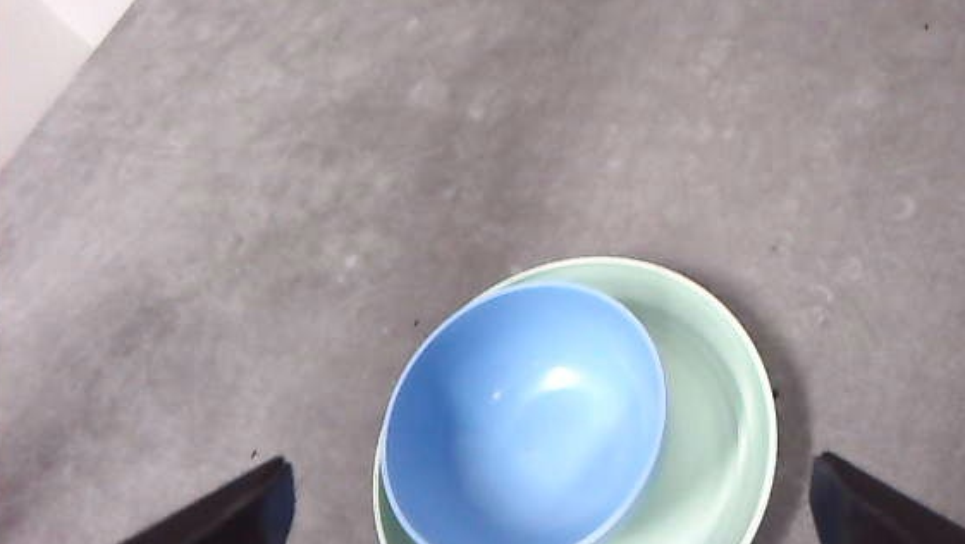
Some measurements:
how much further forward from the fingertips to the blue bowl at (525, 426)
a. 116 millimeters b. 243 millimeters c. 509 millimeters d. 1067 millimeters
b.

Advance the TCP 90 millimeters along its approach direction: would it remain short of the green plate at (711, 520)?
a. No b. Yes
b.

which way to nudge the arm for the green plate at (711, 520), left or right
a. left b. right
b.

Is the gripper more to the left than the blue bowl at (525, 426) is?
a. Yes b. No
b.

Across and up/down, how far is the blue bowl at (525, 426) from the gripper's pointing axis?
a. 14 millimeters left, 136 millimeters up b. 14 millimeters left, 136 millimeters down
b.

